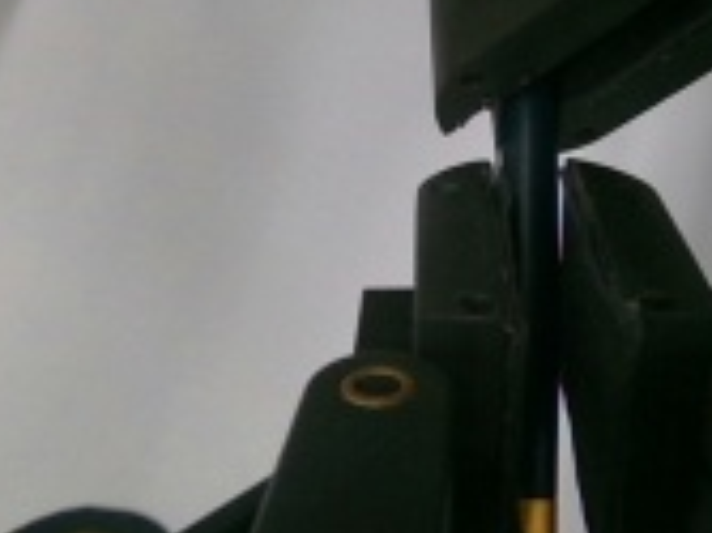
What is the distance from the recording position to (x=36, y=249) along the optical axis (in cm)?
25.9

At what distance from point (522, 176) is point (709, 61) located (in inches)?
1.18

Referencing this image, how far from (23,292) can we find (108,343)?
28mm

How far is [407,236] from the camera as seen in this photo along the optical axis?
0.793 ft

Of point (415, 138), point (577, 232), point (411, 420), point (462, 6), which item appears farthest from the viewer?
point (415, 138)

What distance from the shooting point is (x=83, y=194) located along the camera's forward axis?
0.845ft

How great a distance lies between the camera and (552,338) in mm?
90

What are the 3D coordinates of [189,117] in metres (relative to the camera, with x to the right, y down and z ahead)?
(-0.045, -0.041, 0.253)

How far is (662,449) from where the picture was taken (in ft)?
0.247

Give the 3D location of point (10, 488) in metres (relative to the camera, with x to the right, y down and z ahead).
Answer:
(-0.090, 0.057, 0.256)

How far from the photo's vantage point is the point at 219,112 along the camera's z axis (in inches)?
9.93

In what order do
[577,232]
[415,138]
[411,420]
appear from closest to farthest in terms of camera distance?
[411,420], [577,232], [415,138]

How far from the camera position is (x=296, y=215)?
0.247m

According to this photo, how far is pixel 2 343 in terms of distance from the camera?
10.20 inches

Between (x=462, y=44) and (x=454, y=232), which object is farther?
(x=462, y=44)

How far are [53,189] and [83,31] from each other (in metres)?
0.045

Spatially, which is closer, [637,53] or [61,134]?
[637,53]

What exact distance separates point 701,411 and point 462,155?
6.77 inches

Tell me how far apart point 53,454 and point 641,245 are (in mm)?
207

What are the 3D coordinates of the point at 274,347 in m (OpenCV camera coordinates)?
(-0.020, 0.021, 0.246)

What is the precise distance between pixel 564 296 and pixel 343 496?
0.123ft

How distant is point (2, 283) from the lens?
0.853 feet

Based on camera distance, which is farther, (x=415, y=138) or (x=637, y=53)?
(x=415, y=138)
